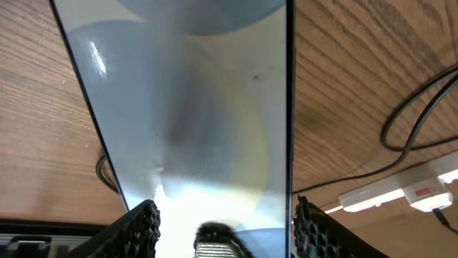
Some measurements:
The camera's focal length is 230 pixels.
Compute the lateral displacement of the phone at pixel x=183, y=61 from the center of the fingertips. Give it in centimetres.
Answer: 1.2 cm left or so.
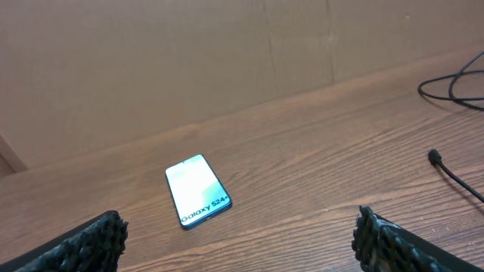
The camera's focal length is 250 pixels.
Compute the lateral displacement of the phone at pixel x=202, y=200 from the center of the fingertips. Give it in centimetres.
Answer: 5.8 cm left or so.
